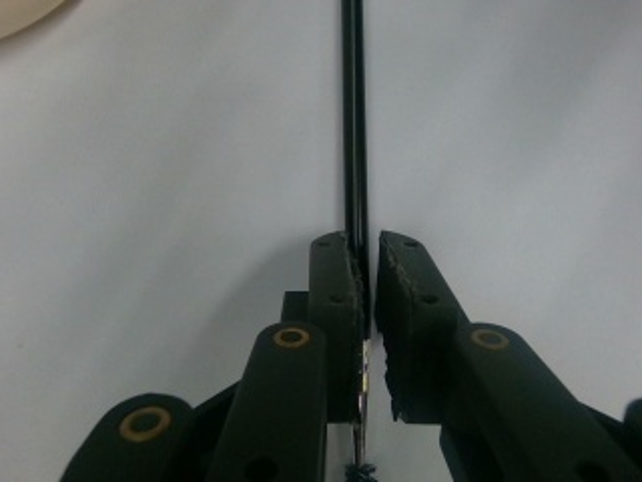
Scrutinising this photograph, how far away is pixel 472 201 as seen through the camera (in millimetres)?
113

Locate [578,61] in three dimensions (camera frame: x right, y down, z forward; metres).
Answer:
(0.071, -0.049, 0.118)

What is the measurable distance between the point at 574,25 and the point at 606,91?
0.02 meters

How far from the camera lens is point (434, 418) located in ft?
0.24

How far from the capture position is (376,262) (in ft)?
0.33

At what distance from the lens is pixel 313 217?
11.1 cm

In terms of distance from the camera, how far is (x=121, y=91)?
4.41 inches

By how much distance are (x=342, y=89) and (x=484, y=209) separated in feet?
0.16

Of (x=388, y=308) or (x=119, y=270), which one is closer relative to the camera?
(x=388, y=308)

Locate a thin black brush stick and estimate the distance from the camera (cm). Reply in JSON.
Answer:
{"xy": [354, 121], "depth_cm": 11.3}

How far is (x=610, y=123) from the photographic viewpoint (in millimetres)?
117

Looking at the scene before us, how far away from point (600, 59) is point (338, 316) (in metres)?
0.11

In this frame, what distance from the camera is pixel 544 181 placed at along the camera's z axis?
11.5 centimetres

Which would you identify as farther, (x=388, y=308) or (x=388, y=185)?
(x=388, y=185)

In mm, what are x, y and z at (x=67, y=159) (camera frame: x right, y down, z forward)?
(-64, -20, 110)

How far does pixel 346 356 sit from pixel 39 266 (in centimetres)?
8.3

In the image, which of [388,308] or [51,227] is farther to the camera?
[51,227]

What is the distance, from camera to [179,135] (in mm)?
112
